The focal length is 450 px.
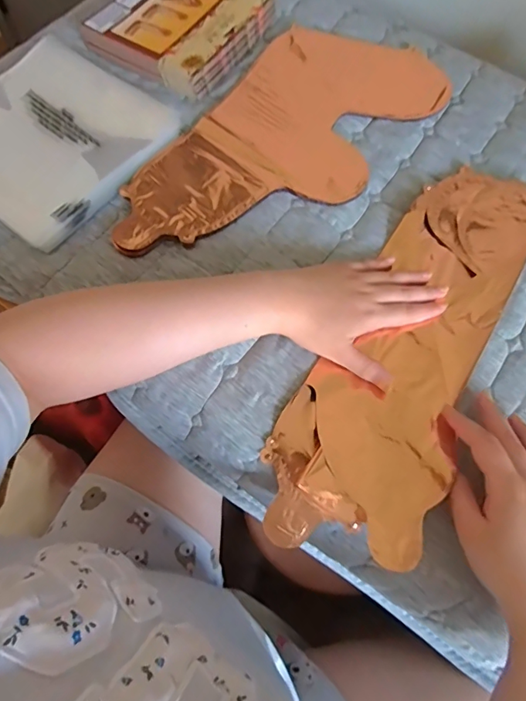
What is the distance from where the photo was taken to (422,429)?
1.301 feet

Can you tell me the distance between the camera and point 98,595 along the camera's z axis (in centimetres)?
28.7

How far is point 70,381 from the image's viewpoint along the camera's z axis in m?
0.370

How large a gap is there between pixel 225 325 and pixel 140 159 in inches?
9.09

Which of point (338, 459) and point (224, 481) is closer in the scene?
point (338, 459)

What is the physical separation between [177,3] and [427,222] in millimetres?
426

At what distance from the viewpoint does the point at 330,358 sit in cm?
41.2

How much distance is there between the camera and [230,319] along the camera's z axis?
0.381 meters

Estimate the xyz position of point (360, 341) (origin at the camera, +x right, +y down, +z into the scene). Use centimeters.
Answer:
(9.3, -0.9, 43.3)

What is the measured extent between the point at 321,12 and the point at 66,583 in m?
0.719

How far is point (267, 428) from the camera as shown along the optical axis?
398mm

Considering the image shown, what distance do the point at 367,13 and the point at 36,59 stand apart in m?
0.450

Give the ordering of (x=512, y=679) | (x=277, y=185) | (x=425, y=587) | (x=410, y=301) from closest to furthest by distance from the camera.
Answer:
1. (x=512, y=679)
2. (x=425, y=587)
3. (x=410, y=301)
4. (x=277, y=185)

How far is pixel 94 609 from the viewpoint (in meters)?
0.275

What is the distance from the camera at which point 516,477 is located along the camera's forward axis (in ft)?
1.112

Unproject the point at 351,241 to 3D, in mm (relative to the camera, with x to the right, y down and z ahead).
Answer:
(94, -116, 475)

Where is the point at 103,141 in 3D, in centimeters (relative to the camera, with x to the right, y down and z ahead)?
(-17.8, -23.4, 49.2)

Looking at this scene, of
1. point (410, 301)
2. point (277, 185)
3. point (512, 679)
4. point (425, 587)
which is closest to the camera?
point (512, 679)

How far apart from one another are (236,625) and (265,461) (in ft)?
0.450

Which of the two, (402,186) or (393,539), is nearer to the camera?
(393,539)

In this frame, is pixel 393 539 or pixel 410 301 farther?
pixel 410 301

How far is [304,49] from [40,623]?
2.106 feet

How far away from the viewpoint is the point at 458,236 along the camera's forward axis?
475 millimetres
